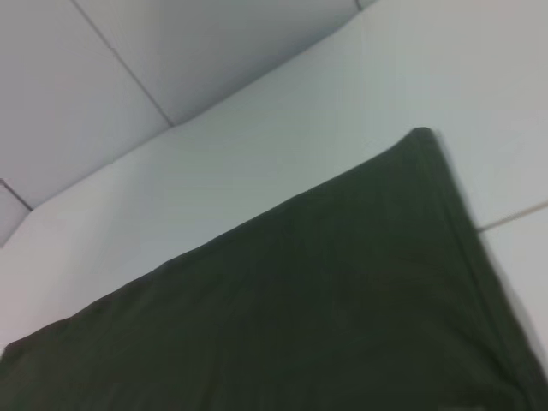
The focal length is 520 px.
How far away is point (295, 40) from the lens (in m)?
0.841

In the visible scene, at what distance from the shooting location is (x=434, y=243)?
332 mm

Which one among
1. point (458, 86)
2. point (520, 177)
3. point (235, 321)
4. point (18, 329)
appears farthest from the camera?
point (18, 329)

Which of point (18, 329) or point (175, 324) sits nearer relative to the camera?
point (175, 324)

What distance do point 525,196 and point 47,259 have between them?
0.694 meters

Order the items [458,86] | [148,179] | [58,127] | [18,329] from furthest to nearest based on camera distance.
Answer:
[58,127] → [148,179] → [18,329] → [458,86]

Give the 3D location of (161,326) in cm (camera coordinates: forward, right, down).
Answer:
(44.9, -10.1, 10.4)

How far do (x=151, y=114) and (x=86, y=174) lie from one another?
208mm

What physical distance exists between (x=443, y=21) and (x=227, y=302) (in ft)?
1.387

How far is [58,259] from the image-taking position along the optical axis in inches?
29.96

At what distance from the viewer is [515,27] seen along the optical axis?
499 mm

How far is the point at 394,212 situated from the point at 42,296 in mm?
507

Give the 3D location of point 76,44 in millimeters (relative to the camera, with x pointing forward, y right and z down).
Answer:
(876, -338, -270)

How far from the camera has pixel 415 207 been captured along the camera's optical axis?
1.219 feet

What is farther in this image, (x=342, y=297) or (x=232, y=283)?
(x=232, y=283)

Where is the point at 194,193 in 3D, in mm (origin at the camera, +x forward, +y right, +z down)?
(648, -105, -16)

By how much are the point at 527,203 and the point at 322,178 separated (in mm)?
205

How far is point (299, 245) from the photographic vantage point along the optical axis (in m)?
0.422

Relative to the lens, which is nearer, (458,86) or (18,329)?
(458,86)

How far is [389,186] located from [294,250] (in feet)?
0.299

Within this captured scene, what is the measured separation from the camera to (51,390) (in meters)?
0.477

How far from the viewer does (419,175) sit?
0.400 meters

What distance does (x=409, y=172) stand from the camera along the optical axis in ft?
1.346
